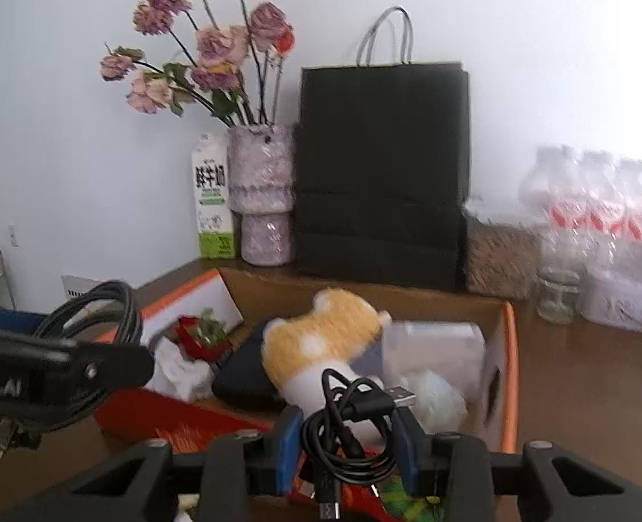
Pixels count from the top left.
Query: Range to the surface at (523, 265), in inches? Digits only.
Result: 21.5
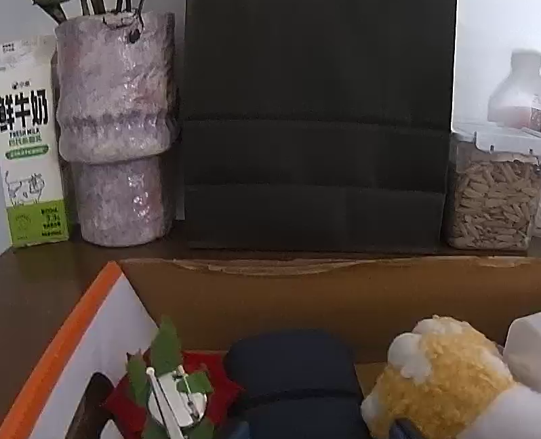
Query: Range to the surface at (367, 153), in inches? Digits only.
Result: 18.8
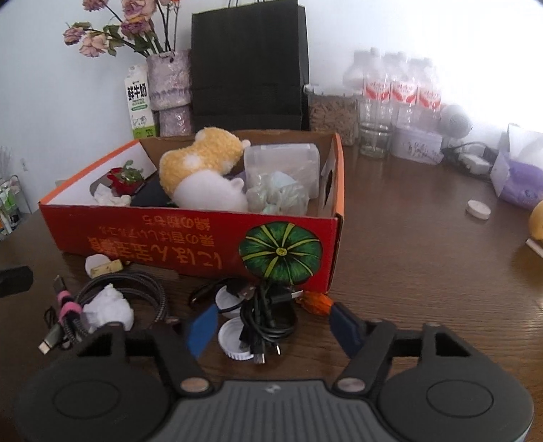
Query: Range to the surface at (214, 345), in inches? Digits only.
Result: 6.6
